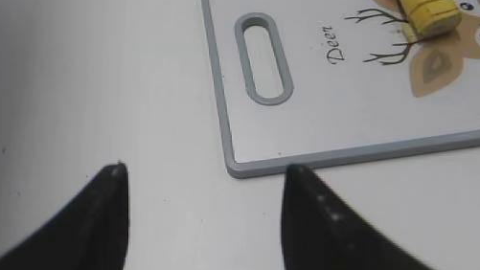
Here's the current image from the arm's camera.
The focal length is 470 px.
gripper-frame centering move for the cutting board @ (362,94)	133 mm right, 79 mm down
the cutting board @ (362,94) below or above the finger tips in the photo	above
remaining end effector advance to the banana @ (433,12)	292 mm
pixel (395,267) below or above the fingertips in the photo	below
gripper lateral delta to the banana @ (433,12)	195 mm right
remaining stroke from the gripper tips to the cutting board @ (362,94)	260 mm
